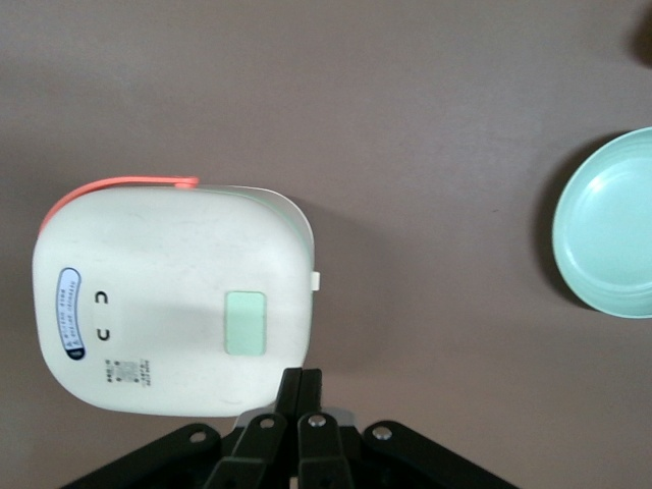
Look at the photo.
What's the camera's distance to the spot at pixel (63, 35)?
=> 39.0 cm
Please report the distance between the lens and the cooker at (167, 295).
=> 24.8 cm
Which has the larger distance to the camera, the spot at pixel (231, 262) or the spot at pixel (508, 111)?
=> The spot at pixel (508, 111)
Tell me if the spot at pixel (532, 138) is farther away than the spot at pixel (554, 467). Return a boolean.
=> False
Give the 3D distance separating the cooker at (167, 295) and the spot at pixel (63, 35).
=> 32.7 cm
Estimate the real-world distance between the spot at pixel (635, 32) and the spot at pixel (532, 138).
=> 13.6 cm
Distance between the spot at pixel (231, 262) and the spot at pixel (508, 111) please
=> 32.5 cm
